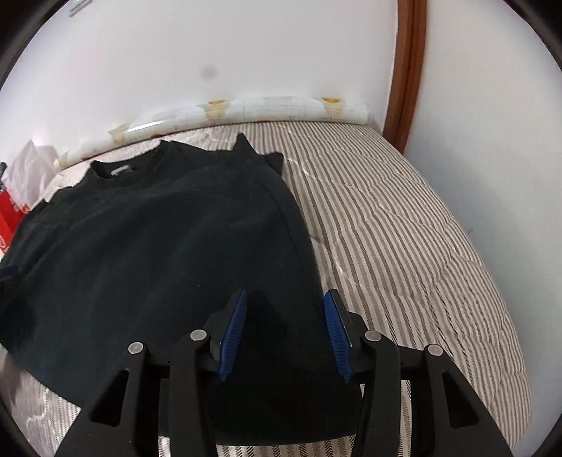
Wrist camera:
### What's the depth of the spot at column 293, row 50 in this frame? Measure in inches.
Seen from the camera, the spot at column 293, row 50 lies at a depth of 12.6 inches.

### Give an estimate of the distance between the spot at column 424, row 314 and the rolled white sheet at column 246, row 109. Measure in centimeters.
Between the spot at column 424, row 314 and the rolled white sheet at column 246, row 109, the distance is 42.8 centimeters.

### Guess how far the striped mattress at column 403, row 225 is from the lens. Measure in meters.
The distance from the camera to the striped mattress at column 403, row 225 is 0.214 meters.

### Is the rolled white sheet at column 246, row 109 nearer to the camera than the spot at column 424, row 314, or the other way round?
Between the spot at column 424, row 314 and the rolled white sheet at column 246, row 109, the one that comes first in depth is the spot at column 424, row 314.

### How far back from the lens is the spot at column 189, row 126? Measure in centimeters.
Looking through the camera, the spot at column 189, row 126 is about 37.1 centimeters away.

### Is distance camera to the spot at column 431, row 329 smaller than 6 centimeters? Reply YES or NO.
NO.

